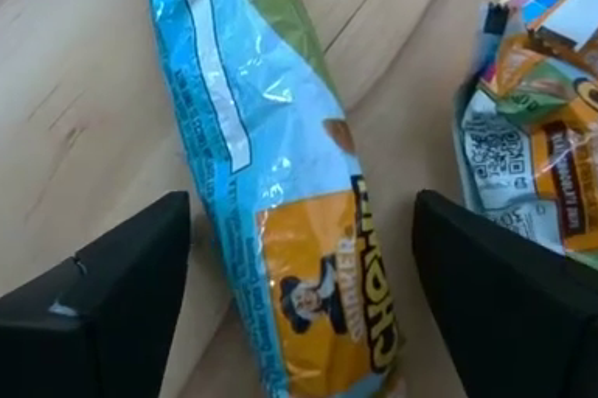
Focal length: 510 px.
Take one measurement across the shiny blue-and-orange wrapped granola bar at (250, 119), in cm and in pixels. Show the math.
Actual span: about 3.1 cm
Edges: (182, 143), (334, 92)
Span in the image = sqrt((334 - 182)^2 + (143 - 92)^2) = 160 px
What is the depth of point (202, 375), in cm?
10.4
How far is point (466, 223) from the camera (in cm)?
8.8
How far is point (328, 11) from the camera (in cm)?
12.5
